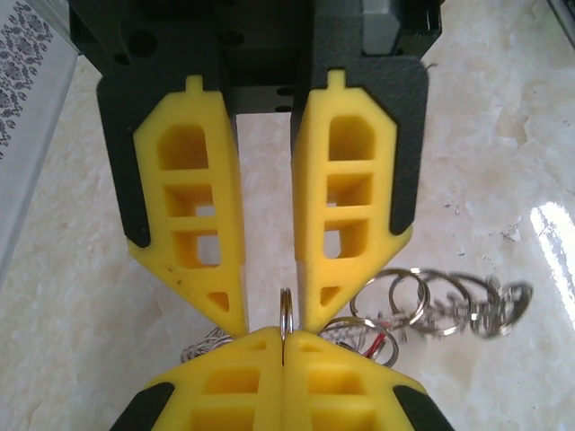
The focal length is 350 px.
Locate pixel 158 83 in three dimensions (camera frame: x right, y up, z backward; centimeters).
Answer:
(-2.6, 2.9, -7.5)

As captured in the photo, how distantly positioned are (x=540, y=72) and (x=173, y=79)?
0.40 meters

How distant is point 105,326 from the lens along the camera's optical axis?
15.28 inches

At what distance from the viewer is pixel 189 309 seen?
362mm

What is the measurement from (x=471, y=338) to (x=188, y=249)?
260 millimetres

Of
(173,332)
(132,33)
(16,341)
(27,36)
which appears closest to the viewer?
(132,33)

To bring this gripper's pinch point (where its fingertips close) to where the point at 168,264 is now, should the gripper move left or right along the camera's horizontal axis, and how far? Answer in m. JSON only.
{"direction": "left", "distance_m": 0.028}

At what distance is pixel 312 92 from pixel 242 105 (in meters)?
0.06

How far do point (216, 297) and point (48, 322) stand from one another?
432 millimetres

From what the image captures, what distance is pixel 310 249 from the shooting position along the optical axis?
0.09m

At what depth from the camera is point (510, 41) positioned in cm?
36.8

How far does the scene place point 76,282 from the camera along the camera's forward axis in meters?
0.43

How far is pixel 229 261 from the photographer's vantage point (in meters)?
0.09

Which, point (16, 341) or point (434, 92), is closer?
point (434, 92)

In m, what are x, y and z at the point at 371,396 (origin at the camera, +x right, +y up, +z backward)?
(0.016, -0.031, -0.061)

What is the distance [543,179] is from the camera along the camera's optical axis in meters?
0.30

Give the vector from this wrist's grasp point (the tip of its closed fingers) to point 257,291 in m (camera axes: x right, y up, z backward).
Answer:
(-0.024, -0.037, -0.253)

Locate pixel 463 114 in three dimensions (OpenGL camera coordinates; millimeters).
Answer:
(182, 104, -352)

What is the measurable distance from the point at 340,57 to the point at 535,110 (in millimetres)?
346

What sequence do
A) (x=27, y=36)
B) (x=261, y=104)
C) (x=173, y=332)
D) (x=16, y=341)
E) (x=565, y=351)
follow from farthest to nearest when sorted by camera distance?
1. (x=27, y=36)
2. (x=16, y=341)
3. (x=173, y=332)
4. (x=565, y=351)
5. (x=261, y=104)

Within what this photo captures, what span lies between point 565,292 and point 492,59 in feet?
0.81

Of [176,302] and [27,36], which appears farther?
[27,36]

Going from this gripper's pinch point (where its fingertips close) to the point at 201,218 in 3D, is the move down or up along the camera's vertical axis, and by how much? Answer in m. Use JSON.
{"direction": "up", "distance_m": 0.034}

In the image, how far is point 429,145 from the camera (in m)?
0.35

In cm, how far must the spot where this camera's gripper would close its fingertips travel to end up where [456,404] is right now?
23.1

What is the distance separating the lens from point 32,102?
23.67 inches
